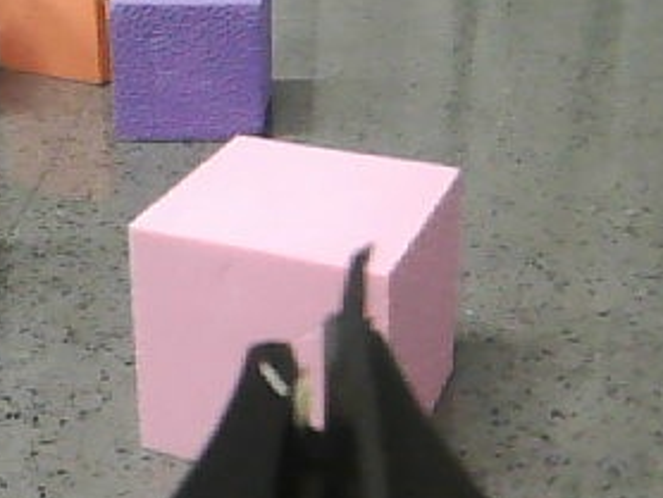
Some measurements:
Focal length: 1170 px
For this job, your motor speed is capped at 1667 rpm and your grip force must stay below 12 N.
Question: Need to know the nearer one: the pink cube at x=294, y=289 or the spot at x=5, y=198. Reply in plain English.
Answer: The nearer one is the pink cube at x=294, y=289.

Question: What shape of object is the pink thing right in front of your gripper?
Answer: Cube

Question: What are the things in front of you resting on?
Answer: Floor

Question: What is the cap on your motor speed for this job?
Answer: My motor speed is capped at 1667 rpm.

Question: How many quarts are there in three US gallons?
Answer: 12 quarts

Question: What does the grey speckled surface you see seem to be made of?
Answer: Terrazzo or polished concrete

